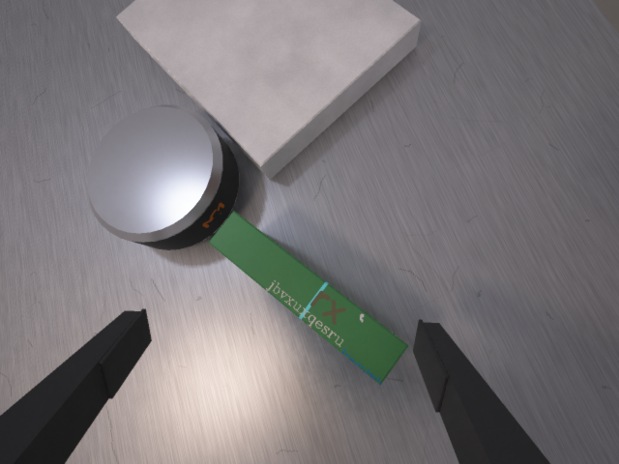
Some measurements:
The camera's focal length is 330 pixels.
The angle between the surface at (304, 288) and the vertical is 90°.
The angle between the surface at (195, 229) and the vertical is 0°.
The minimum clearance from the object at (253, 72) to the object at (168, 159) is 0.005m.
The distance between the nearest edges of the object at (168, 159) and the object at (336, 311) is 0.021m.
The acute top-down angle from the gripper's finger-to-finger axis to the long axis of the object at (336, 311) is 36°.
